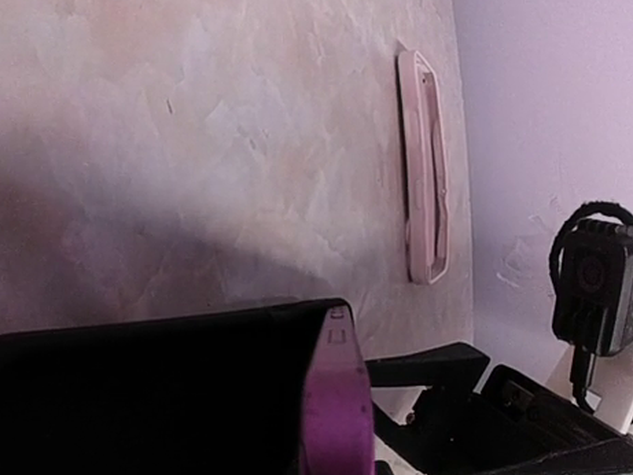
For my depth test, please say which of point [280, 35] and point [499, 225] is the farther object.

point [499, 225]

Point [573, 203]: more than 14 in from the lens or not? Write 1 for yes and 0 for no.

1

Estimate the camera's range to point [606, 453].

5.2 in

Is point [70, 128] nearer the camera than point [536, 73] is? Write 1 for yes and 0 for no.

1

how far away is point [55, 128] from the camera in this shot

3.3 in

